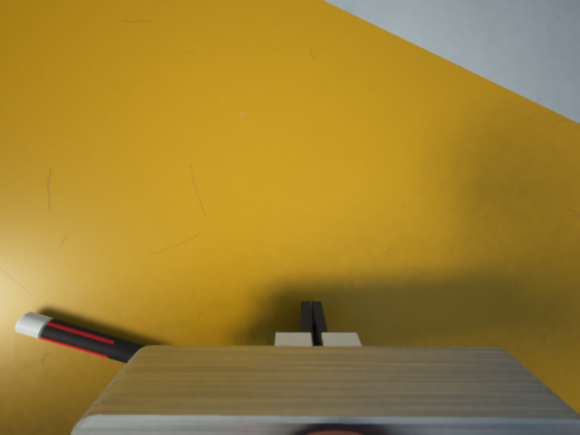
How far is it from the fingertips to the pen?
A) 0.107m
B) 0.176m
A) 0.107m
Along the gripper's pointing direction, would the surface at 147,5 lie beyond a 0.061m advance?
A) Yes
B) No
B) No
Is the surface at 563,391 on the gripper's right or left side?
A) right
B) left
A) right
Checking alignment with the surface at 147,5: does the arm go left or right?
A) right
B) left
B) left
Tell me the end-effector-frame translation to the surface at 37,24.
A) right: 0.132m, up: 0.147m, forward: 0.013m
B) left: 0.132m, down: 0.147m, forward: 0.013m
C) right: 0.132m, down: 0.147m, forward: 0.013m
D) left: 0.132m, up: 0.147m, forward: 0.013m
D) left: 0.132m, up: 0.147m, forward: 0.013m
